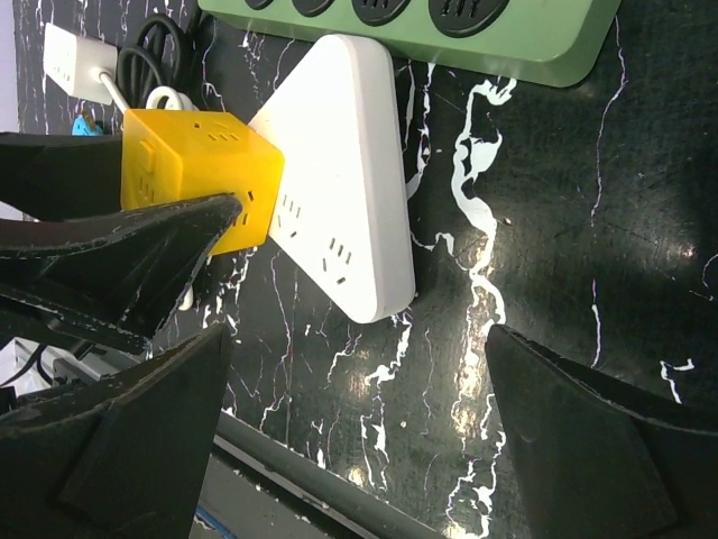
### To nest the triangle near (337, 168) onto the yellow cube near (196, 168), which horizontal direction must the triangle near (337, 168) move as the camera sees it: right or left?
Left.

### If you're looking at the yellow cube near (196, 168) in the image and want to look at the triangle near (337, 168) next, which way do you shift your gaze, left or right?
Right.

